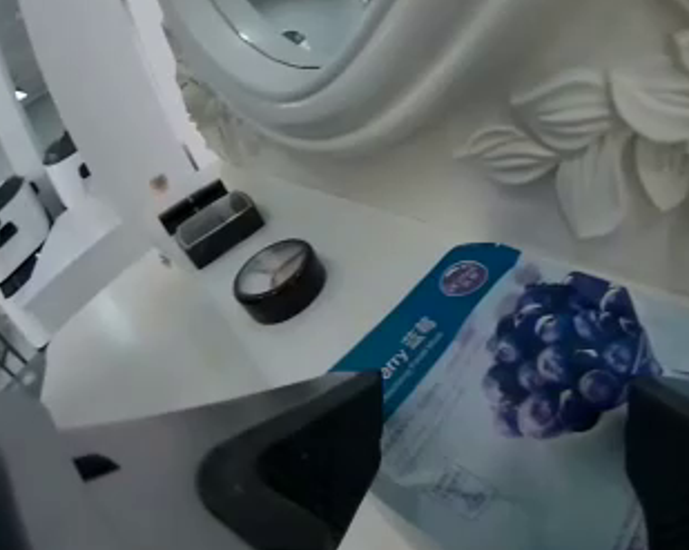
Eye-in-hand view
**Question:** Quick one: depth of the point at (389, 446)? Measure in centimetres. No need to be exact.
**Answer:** 13 centimetres

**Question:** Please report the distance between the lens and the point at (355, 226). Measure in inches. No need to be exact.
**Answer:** 9 inches

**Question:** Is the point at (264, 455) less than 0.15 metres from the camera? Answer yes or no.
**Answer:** yes

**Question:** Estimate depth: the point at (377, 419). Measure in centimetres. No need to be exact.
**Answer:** 10 centimetres

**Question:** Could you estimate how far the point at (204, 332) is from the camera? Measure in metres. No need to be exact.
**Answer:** 0.22 metres

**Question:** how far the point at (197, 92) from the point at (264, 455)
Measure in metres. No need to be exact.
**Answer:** 0.41 metres

